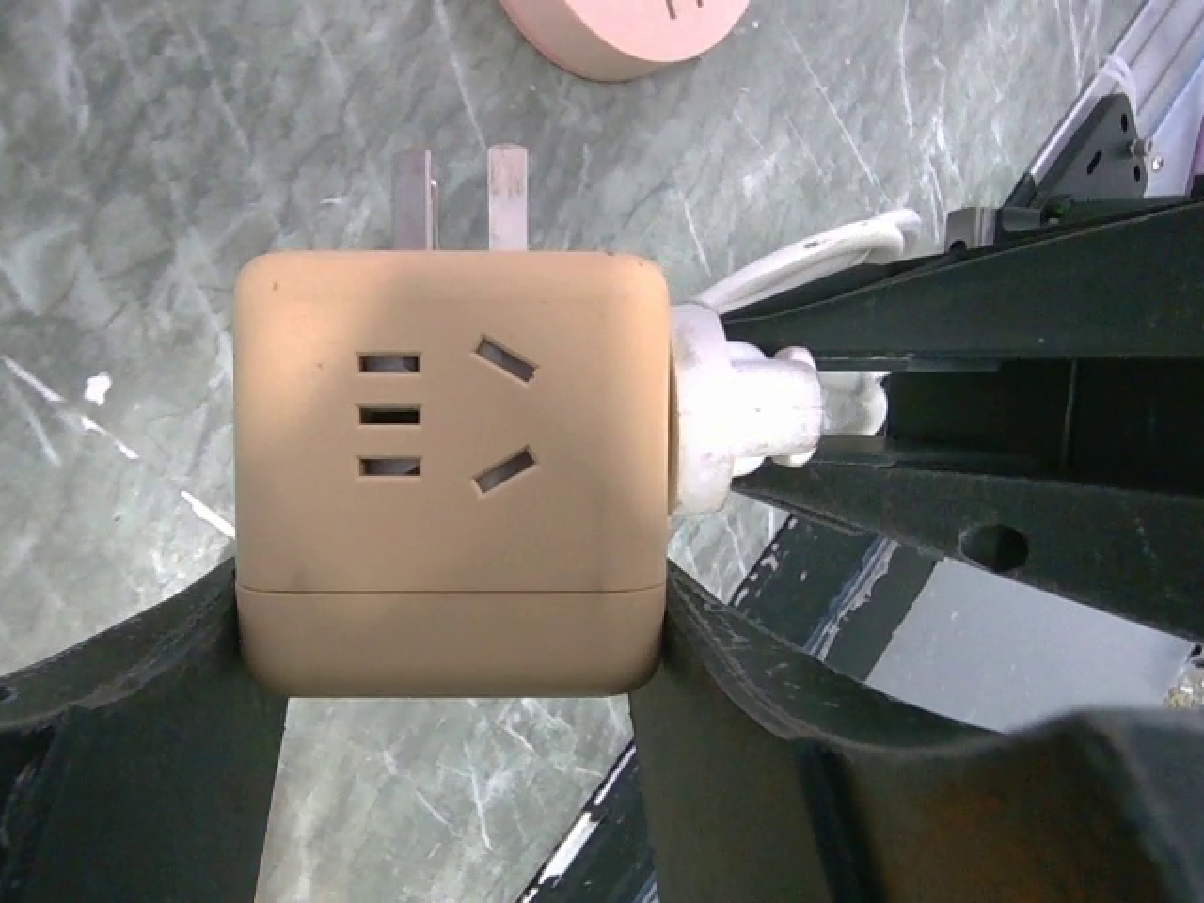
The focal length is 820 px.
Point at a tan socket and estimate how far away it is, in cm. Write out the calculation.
Pixel: (454, 371)
Endpoints: (451, 253), (451, 695)
Apparent size = 695 − 253 = 442 px
Actual size ≈ 5.5 cm
Distance = focal length × actual size / apparent size = 820 × 5.5 / 442 = 10.2 cm
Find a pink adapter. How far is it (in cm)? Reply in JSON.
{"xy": [610, 38], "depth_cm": 24.8}
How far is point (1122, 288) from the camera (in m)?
0.11
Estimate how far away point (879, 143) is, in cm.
36.1
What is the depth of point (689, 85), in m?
0.30
